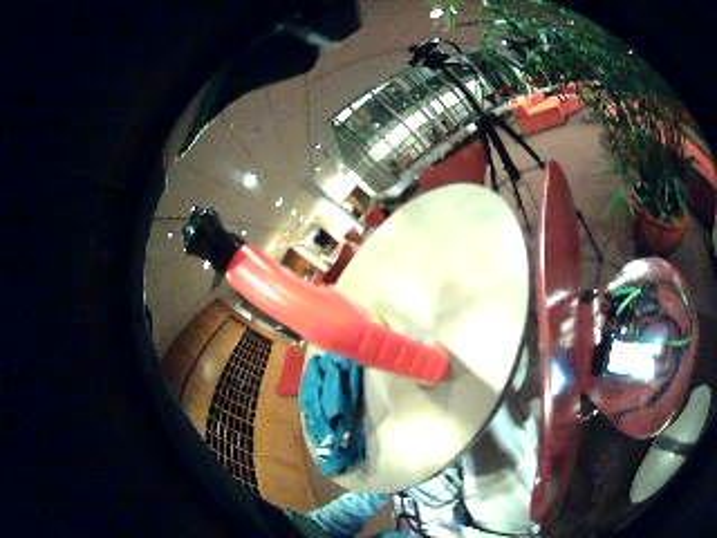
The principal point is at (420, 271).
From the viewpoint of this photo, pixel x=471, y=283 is 10.2 in away.
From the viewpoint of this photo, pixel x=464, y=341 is 8.1 in away.
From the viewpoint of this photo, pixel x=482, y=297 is 9.1 in away.
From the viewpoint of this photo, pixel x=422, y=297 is 12.5 in away.
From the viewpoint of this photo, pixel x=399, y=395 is 8.3 in away.
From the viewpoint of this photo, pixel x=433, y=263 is 14.3 in away.
